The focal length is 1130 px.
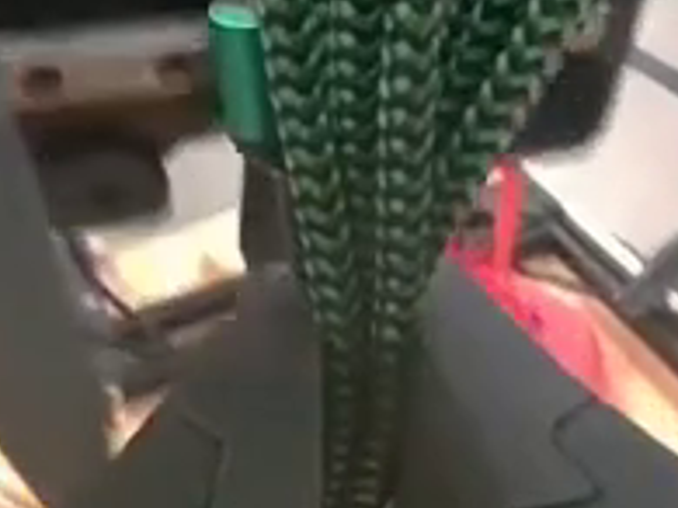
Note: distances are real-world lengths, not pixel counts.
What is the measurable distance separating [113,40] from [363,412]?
0.100 m

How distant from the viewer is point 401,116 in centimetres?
8.8

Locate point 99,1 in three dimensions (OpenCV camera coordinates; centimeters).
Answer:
(-3.8, -4.0, 17.2)

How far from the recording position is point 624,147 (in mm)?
2491

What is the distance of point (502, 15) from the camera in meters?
0.088

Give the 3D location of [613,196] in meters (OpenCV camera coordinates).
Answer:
(0.548, -0.123, 2.350)

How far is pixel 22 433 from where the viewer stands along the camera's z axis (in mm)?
123

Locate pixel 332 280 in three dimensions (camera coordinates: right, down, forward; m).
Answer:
(-0.001, 0.002, 0.094)

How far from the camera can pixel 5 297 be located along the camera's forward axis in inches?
4.91

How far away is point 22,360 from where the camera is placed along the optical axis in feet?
0.398

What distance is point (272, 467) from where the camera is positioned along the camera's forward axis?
0.068 m

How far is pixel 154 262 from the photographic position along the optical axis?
2.840 ft

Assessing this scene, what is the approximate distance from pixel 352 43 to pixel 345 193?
0.041 ft

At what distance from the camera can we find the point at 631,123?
2.573 meters
